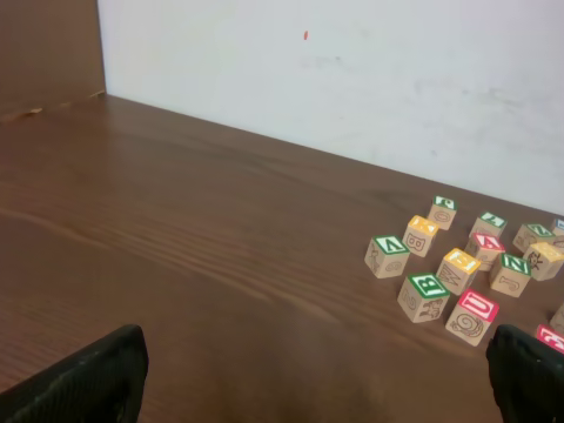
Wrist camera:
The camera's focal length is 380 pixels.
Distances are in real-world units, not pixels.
Q: The spot at pixel x=416, y=354 is how far from the spot at pixel x=387, y=180?
A: 319 mm
Q: Tell which is farther away: the spot at pixel x=95, y=73 or the spot at pixel x=150, y=183.
A: the spot at pixel x=95, y=73
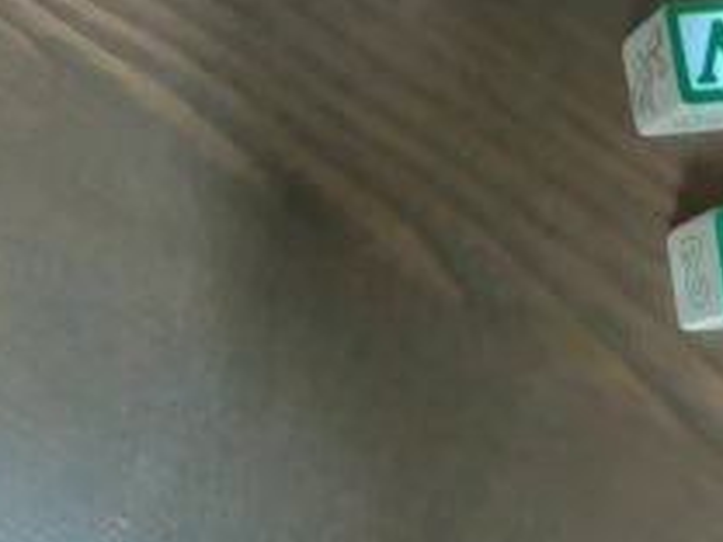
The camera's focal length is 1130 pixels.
Q: The spot at pixel x=95, y=50 is how far from the spot at pixel x=85, y=436?
A: 107 mm
